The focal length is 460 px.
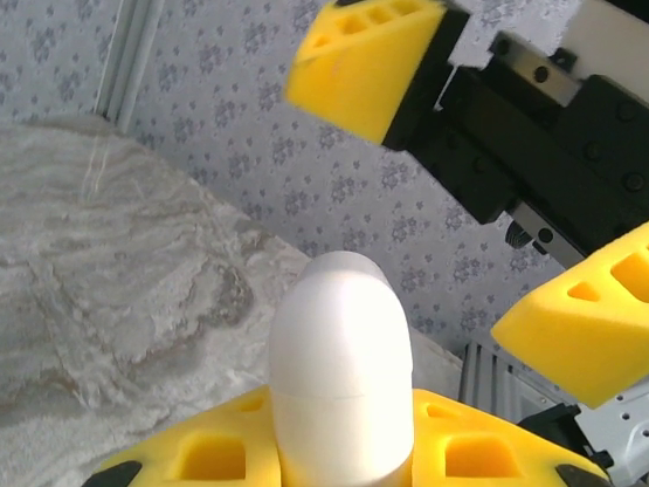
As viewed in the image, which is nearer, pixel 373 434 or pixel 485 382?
pixel 373 434

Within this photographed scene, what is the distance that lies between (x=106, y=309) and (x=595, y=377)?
17.84 inches

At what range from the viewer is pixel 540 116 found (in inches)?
6.73

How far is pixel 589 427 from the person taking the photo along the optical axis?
382 millimetres

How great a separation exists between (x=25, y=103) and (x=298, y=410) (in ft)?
2.527

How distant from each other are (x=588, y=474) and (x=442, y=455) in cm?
1.9

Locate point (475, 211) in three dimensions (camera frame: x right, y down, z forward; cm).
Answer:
(6.3, -1.3, 18.9)

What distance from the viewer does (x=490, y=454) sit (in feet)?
0.225

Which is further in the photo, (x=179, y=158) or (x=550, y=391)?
(x=179, y=158)

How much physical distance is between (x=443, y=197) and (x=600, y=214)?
1.785 feet

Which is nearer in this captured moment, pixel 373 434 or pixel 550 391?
pixel 373 434

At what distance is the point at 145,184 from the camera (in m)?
0.663

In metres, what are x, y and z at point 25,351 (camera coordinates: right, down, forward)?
(-0.248, 0.090, 0.385)

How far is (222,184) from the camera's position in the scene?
2.641 ft

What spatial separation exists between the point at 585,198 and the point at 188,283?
1.526 feet

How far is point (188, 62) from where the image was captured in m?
0.749

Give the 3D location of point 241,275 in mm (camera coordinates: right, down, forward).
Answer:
(-108, 42, 602)

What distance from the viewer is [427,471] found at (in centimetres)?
6.1

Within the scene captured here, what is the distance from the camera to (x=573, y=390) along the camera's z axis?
10.5cm

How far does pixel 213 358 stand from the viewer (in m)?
0.471

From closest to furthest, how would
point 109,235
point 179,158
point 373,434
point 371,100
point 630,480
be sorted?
point 373,434 → point 371,100 → point 630,480 → point 109,235 → point 179,158

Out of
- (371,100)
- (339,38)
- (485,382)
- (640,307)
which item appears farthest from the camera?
(485,382)

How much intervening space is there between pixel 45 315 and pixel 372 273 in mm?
439
